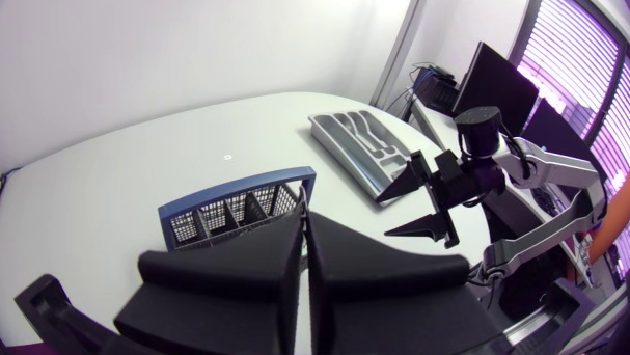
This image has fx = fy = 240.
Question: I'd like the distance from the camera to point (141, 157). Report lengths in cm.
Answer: 48.5 centimetres

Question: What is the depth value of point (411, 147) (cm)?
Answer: 87.5 centimetres

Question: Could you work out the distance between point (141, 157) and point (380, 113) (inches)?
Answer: 37.6 inches

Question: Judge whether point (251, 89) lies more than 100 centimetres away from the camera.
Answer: no

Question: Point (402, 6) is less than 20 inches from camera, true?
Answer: no

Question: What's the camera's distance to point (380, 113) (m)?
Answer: 1.025 metres

